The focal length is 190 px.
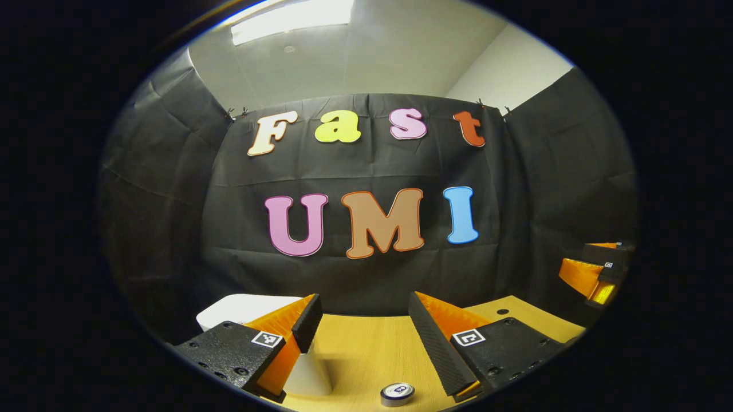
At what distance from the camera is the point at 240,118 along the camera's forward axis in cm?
84.5

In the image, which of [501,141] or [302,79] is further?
[302,79]

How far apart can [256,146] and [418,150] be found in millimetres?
829

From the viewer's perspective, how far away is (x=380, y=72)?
142.5 centimetres

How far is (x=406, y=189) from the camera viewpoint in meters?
0.70

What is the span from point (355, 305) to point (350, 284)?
0.12 m

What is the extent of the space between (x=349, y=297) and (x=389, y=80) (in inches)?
88.33

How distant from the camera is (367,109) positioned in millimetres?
807

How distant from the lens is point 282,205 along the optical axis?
2.381 feet

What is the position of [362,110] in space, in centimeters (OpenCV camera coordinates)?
(-1.8, -57.0, 80.7)

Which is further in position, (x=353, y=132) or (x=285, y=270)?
(x=353, y=132)

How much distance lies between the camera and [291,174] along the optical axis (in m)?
0.76

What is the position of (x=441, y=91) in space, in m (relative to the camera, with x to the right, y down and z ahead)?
(0.848, -1.480, 1.507)

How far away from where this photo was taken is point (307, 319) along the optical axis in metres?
0.09

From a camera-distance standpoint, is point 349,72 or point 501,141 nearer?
point 501,141

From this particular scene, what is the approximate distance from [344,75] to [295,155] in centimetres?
160.1

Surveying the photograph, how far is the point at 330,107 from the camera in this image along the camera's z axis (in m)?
0.83
